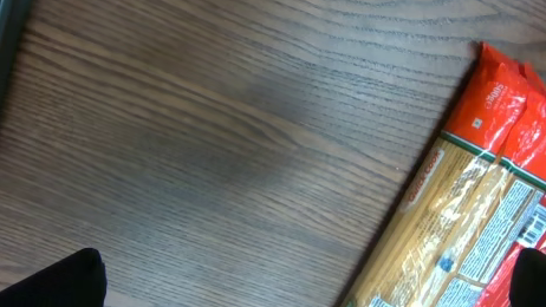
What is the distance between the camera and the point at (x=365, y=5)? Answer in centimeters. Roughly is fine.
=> Depth: 25 cm.
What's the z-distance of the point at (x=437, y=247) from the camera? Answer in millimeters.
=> The point at (x=437, y=247) sits about 252 mm away.
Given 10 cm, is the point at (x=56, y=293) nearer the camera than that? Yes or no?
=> yes
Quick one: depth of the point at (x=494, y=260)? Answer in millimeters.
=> Close to 257 mm.
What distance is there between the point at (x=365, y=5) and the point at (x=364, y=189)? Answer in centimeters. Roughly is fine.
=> Roughly 13 cm.
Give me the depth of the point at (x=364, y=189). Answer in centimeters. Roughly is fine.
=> About 28 cm.
